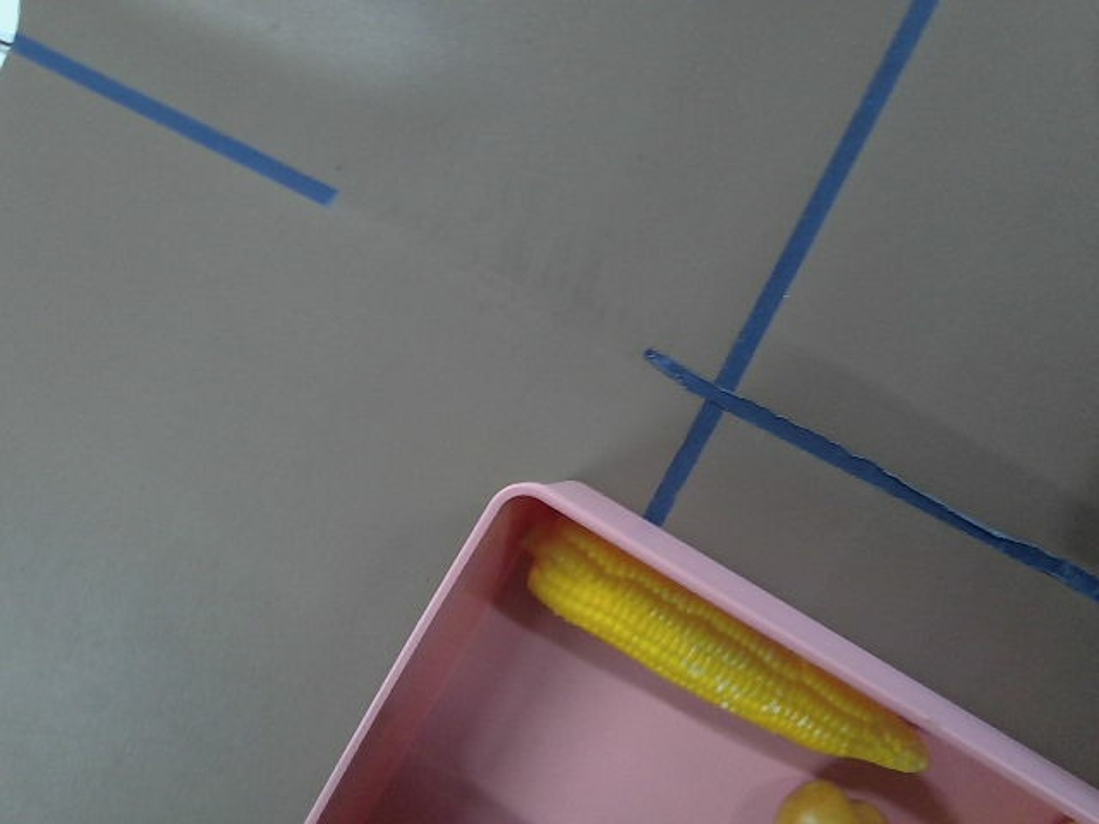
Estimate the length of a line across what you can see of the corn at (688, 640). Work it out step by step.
Physical span ~ 18.3 cm
Opposite edges: (526, 546), (915, 772)
Span in the image = sqrt((915 - 526)**2 + (772 - 546)**2) = 450 px
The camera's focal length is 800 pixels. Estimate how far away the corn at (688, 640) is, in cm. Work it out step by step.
Depth = focal length * physical span / span in the image = 800 * 18.3 / 450 = 32.5 cm
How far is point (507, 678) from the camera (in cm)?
37.7
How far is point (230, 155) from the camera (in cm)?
39.1
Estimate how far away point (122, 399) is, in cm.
40.5
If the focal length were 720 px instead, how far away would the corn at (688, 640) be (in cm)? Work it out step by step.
Depth = focal length * physical span / span in the image = 720 * 18.3 / 450 = 29.3 cm
